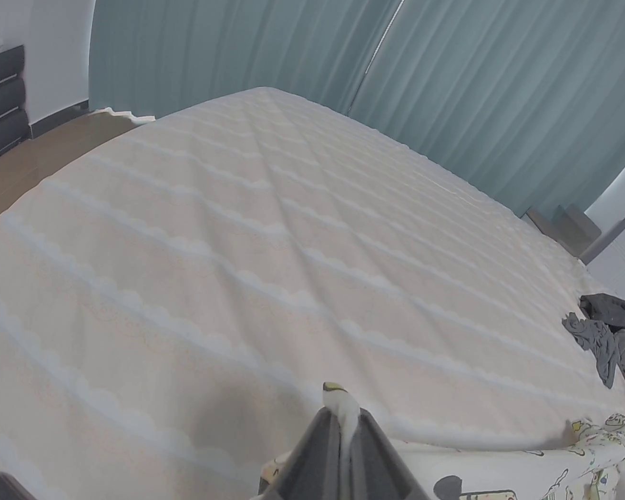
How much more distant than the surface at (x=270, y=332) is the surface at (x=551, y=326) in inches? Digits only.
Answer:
6.7
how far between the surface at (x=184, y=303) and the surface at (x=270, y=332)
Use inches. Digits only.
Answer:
3.0
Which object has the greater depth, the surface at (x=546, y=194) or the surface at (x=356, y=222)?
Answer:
surface at (x=546, y=194)
